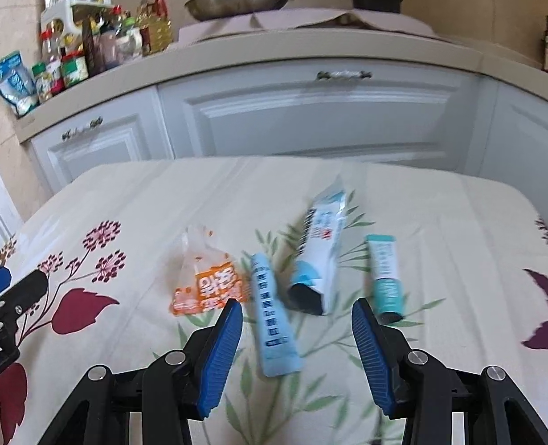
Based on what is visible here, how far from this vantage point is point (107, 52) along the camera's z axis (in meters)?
0.485

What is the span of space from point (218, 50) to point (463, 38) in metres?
0.802

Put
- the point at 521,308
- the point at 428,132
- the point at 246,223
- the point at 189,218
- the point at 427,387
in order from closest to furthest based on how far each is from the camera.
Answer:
the point at 427,387 < the point at 521,308 < the point at 246,223 < the point at 189,218 < the point at 428,132

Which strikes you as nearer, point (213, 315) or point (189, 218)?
point (213, 315)

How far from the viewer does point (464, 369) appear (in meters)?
0.118

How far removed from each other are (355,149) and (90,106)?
0.630 meters

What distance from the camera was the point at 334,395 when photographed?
12.6 centimetres

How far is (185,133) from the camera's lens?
567 millimetres

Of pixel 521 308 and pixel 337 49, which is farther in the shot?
pixel 337 49

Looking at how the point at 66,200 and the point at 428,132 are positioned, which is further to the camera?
the point at 428,132

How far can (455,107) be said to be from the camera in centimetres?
56.7

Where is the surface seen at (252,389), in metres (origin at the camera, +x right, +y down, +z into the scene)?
(-0.014, 0.094, 0.136)

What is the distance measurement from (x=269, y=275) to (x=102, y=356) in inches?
5.57

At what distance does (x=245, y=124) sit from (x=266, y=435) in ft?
1.848

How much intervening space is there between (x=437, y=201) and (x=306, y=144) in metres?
0.404

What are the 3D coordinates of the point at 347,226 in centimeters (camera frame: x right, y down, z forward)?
(6.4, 0.4, 23.7)

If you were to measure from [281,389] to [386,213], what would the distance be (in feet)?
0.606

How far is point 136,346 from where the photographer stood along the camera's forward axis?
0.162 m

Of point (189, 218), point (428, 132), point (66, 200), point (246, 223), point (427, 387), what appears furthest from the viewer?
point (428, 132)

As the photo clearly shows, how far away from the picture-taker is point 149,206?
311 mm

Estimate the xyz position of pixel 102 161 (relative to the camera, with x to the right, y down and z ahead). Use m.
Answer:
(-0.410, -0.147, 0.551)

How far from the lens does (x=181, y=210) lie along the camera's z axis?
29.2cm

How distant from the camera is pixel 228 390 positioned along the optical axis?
13.6 centimetres
